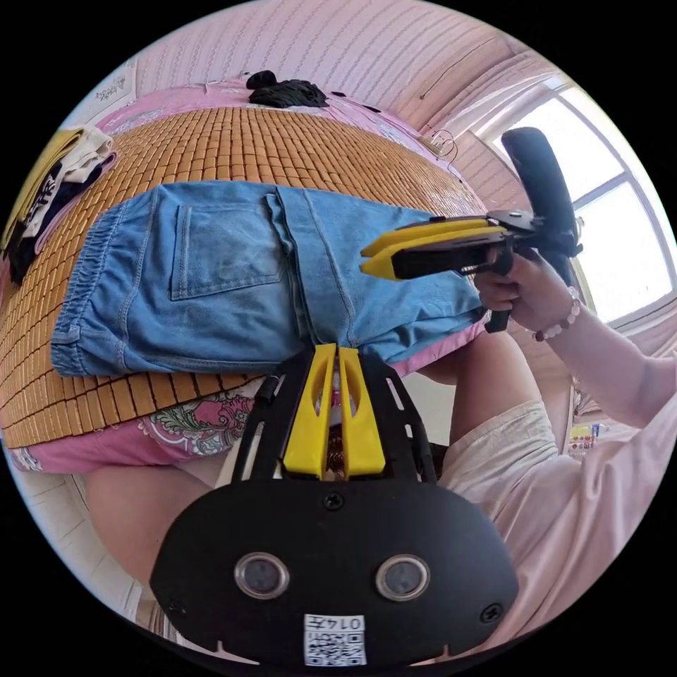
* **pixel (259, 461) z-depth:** 5.9 cm
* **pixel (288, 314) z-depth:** 19.0 cm
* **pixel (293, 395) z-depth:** 8.4 cm
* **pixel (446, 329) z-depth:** 28.5 cm
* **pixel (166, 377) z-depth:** 14.0 cm
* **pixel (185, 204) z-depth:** 15.8 cm
